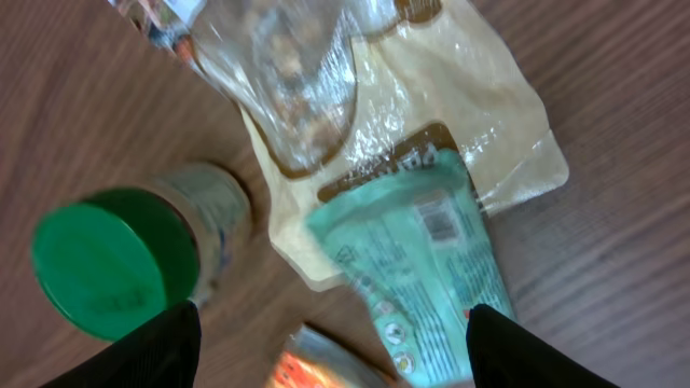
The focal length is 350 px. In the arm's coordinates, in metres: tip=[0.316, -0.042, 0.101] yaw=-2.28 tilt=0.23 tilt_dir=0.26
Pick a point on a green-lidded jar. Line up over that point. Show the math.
Green-lidded jar: pixel (135, 247)
Going straight down, the gripper lands at: (371, 224)
Gap right in the image ≈ -0.089 m
Gap up in the image ≈ 0.000 m
Image right, in the arm's axes = (cos(yaw), sin(yaw)) = (cos(-2.28), sin(-2.28)) = (-0.651, -0.759)
Image up, in the arm's axes = (-sin(yaw), cos(yaw)) = (0.759, -0.651)
Move = gap right · image right + gap up · image up = -0.089 · (-0.651, -0.759) + 0.000 · (0.759, -0.651) = (0.058, 0.068) m
Target = tip + move = (0.316, -0.042) + (0.058, 0.068) = (0.374, 0.026) m
Distance to move = √(0.058² + 0.068²) = 0.089 m
Already lined up (within 0.02 m)? 0.089 ≥ 0.02, so no
